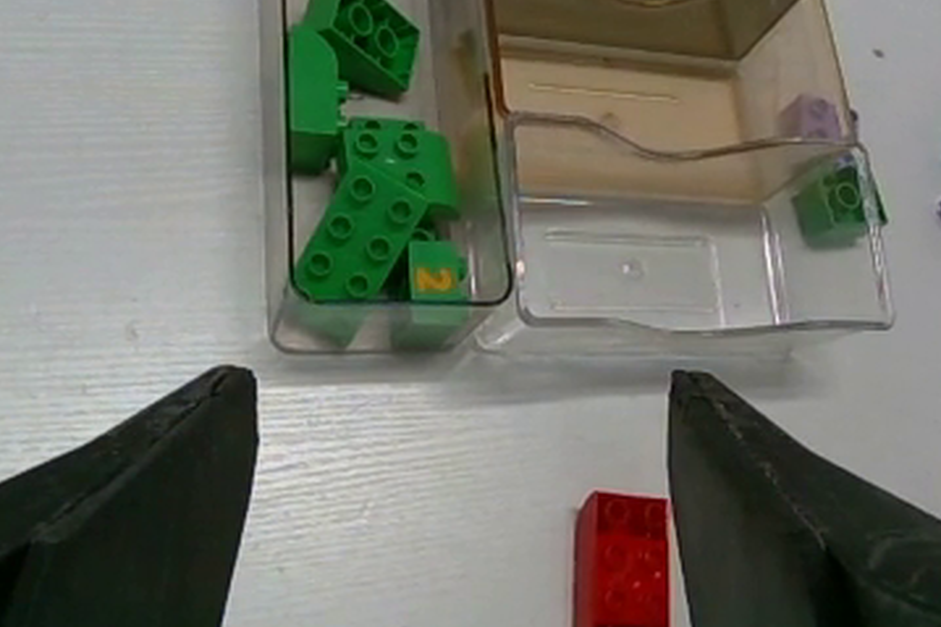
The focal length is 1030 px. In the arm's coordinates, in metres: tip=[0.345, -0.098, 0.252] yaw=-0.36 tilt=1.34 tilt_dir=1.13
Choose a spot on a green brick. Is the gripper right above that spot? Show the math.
Green brick: pixel (376, 43)
Where the gripper would land: (243, 603)
Gap right in the image: about 0.025 m
Gap up in the image: about 0.219 m
Image right, in the arm's axes = (cos(yaw), sin(yaw)) = (cos(-0.36), sin(-0.36)) = (0.936, -0.352)
Image up, in the arm's axes = (-sin(yaw), cos(yaw)) = (0.352, 0.936)
Move = gap right * image right + gap up * image up = 0.025 * (0.936, -0.352) + 0.219 * (0.352, 0.936) = (0.100, 0.196) m
Goal = tip + move = (0.345, -0.098) + (0.100, 0.196) = (0.445, 0.098) m
Distance to move = sqrt(0.100^2 + 0.196^2) = 0.220 m
Lined up (within 0.02 m)? 0.220 >= 0.02, so no
